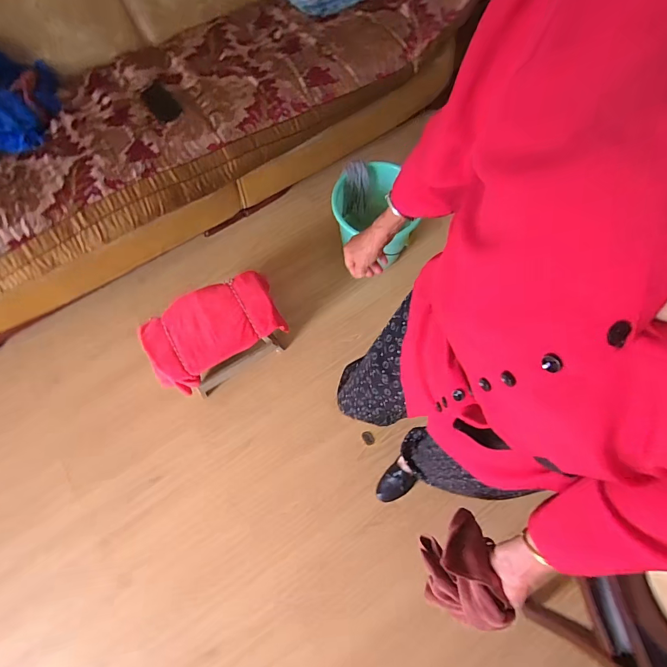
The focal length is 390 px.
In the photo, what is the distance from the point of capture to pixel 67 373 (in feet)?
4.33

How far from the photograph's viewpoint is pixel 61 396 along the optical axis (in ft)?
4.30

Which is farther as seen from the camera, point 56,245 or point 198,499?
point 198,499

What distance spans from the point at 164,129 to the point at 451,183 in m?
1.08

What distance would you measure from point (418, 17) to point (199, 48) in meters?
0.75

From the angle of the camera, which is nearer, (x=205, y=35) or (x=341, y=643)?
(x=341, y=643)

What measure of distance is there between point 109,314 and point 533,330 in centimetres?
139.1

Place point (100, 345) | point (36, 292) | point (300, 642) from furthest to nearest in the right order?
point (100, 345)
point (36, 292)
point (300, 642)

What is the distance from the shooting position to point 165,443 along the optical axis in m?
1.25

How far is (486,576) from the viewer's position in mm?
552

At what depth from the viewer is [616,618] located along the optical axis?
2.437 feet

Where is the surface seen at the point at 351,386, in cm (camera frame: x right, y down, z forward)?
(3.5, 10.5, 76.7)

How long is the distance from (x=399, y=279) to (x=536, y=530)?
1.07 m

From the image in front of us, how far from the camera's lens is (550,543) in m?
0.46

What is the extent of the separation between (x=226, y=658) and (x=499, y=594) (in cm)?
85.2

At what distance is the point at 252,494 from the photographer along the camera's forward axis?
46.45 inches

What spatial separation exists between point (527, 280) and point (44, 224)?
4.036 ft

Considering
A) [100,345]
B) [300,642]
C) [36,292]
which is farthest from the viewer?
[100,345]

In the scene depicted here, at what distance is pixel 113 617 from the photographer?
107.9 centimetres

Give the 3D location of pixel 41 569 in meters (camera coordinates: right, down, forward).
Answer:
(-0.860, 0.694, 1.135)

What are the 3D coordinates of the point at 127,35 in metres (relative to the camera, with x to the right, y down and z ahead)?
(-0.703, -1.017, 1.316)

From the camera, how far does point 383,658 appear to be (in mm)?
1031
